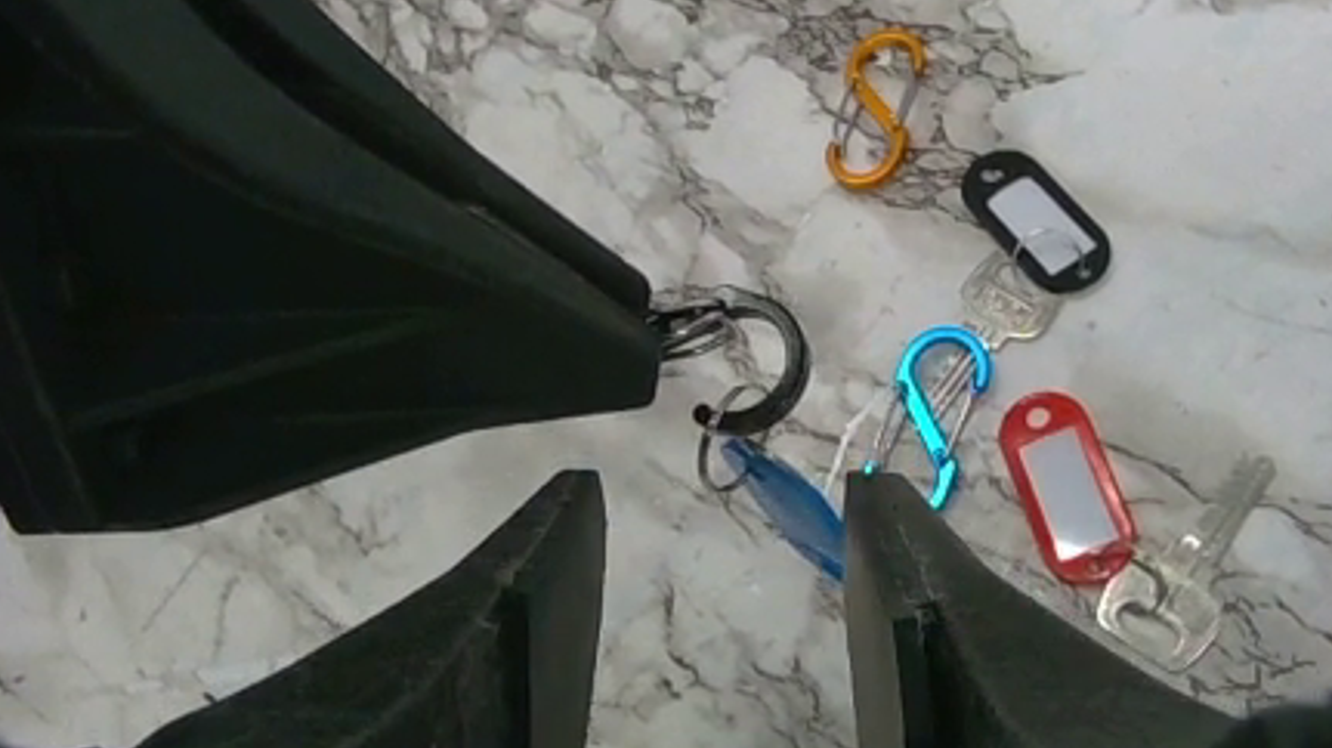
> For my lab report, what is the width of the black tag @ [1030, 214]? A rough figure will do.
2 centimeters
> Estimate the distance that separates the black tag @ [1030, 214] and the orange carabiner @ [866, 103].
1: 12 centimeters 2: 52 centimeters 3: 26 centimeters 4: 6 centimeters
4
> I want to know how far the blue carabiner @ [919, 412] is from the camera.
1: 30 centimeters 2: 16 centimeters
1
